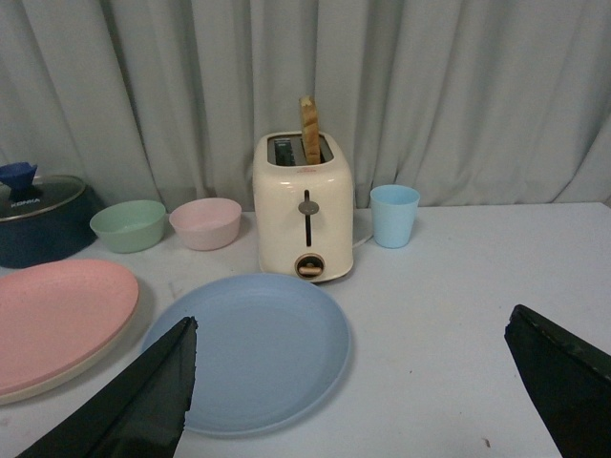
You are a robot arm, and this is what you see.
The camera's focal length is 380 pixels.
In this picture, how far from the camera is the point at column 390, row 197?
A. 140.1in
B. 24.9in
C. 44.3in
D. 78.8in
B.
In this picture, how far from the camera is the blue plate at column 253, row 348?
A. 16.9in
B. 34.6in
A.
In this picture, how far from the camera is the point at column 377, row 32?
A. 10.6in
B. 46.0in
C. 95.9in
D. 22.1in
D.
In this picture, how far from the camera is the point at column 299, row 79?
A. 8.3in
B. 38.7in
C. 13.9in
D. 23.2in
D.
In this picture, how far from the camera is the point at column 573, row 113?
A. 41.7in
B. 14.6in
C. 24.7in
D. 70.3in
C.
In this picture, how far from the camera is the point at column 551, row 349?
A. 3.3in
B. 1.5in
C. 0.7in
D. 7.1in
A.
